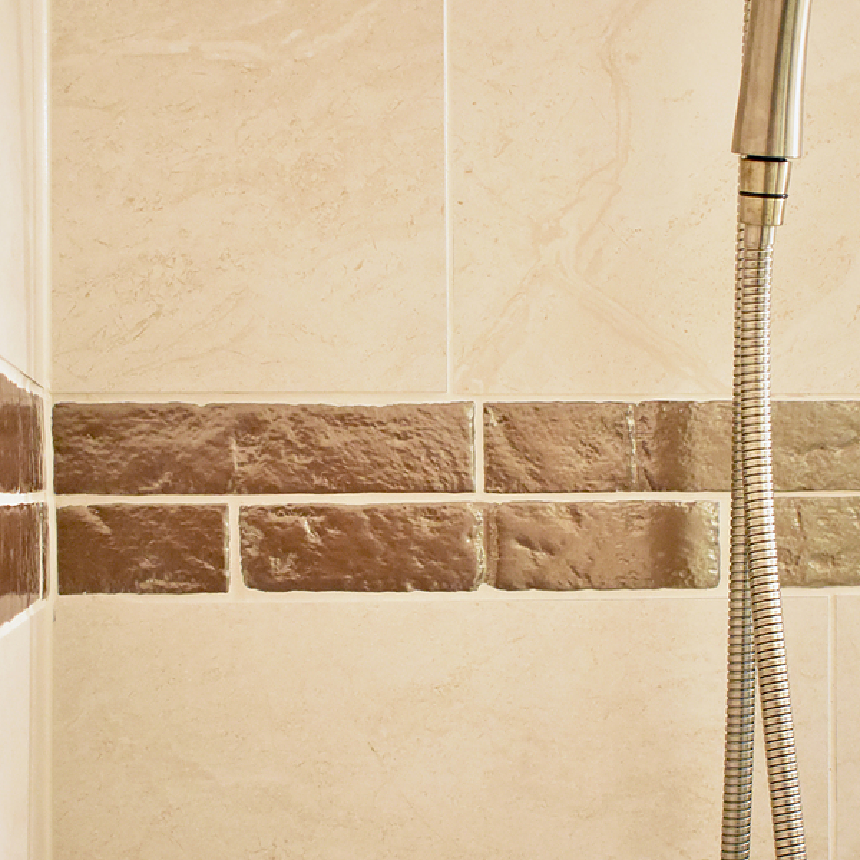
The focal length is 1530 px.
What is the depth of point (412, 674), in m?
0.739
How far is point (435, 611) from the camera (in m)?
0.740
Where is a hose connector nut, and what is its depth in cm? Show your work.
Location: (763, 191)
Edge pixels: (758, 225), (766, 158)
Size in the image = √((766 - 758)² + (225 - 158)²) = 67 px
Actual size ≈ 3.0 cm
Depth = focal length × actual size / size in the image = 1530 × 3.0 / 67 = 68.5 cm
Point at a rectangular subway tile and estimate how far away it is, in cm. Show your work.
Location: (263, 449)
Edge pixels: (56, 449), (472, 446)
Size in the image = √((472 - 56)² + (449 - 446)²) = 416 px
Actual size ≈ 20.0 cm
Depth = focal length × actual size / size in the image = 1530 × 20.0 / 416 = 73.6 cm
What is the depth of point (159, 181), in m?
0.734
